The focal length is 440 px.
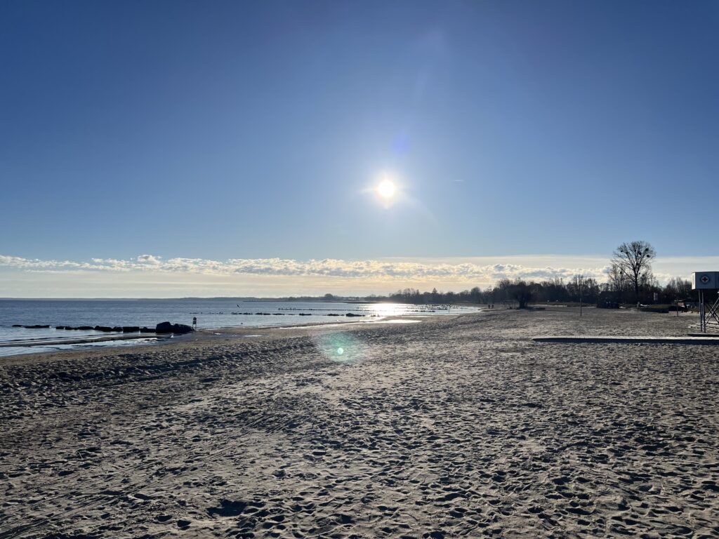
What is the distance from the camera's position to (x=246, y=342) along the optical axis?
30.3 meters

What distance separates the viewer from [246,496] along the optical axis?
229 inches

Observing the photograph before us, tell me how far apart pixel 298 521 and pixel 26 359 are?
2441cm

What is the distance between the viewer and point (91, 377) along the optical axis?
16.4 metres

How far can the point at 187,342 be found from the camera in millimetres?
32375

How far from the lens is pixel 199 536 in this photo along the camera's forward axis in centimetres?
481

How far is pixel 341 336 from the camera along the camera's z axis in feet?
115

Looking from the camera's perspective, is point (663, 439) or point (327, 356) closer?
point (663, 439)

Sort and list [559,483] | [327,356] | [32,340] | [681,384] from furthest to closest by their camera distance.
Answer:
[32,340] > [327,356] > [681,384] > [559,483]

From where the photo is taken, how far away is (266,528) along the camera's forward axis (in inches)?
194

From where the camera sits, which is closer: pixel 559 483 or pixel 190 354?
pixel 559 483

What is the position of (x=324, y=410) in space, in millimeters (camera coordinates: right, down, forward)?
(-819, 3318, 10352)

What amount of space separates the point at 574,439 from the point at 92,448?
8718 millimetres

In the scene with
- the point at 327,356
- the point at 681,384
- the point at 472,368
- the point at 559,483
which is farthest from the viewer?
the point at 327,356

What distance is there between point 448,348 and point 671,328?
72.6 feet

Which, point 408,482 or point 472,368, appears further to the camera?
point 472,368

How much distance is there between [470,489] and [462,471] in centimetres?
63

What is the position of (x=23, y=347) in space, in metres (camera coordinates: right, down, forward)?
(-24.48, 5.65, 32.00)

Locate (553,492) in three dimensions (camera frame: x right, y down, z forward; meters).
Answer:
(2.52, 2.89, 5.70)

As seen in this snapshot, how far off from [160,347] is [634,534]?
2749cm

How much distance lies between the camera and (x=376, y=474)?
6457 millimetres

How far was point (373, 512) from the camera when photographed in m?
5.26

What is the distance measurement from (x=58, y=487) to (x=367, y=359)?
1425cm
